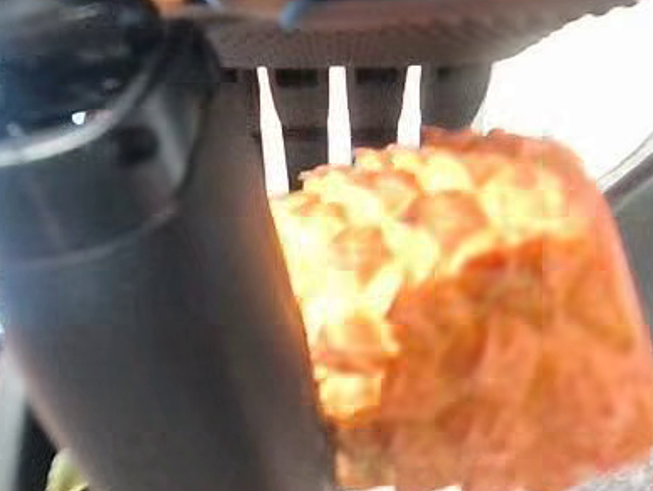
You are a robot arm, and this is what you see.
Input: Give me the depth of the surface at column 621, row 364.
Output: 9.1 centimetres
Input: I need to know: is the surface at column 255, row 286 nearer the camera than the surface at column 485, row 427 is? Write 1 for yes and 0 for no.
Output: 1
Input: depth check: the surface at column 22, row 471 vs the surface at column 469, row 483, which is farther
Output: the surface at column 22, row 471
